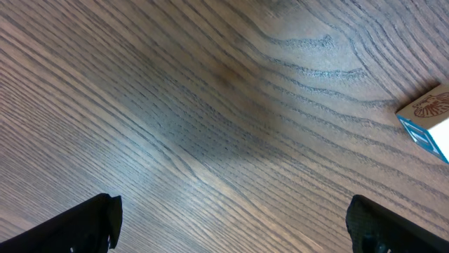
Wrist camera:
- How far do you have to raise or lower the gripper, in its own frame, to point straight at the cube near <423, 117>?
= Up 2.0 cm.
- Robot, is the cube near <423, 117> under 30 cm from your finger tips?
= Yep.
